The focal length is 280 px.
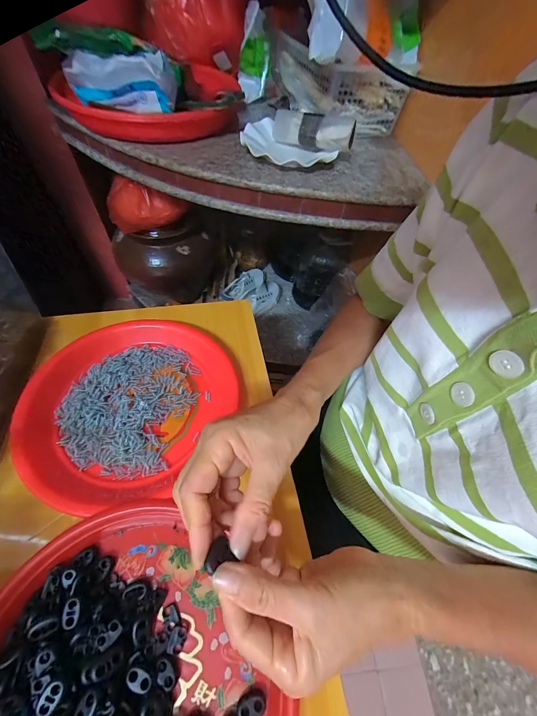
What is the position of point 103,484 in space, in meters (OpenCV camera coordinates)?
(-0.168, 0.129, 0.284)

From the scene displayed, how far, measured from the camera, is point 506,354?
0.166 m

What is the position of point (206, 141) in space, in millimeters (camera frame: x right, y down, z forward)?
(-117, -406, 540)

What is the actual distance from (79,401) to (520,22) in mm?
944

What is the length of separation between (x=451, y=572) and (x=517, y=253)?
0.227 meters

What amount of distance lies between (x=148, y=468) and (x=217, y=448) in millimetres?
148

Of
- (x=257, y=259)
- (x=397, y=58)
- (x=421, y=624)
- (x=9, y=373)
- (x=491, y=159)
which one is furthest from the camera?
(x=257, y=259)

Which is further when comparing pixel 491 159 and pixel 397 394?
pixel 397 394

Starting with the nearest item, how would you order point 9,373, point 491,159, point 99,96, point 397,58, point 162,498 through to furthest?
point 491,159, point 162,498, point 9,373, point 99,96, point 397,58

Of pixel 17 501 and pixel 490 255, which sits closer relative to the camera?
pixel 490 255

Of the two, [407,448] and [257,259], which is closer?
[407,448]

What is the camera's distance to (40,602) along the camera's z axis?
22.0 centimetres

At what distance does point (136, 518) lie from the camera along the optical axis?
260 mm

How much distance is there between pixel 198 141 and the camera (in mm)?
536

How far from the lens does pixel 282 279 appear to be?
1.111m

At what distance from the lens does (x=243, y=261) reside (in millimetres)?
1055

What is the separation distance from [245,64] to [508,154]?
65.8 centimetres

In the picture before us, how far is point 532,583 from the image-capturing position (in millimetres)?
218

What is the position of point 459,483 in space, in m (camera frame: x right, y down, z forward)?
(0.141, 0.093, 0.207)

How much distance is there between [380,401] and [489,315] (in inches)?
5.49

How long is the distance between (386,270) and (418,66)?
1.808 feet

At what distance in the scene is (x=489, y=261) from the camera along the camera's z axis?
0.188 metres

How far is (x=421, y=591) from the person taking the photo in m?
0.183
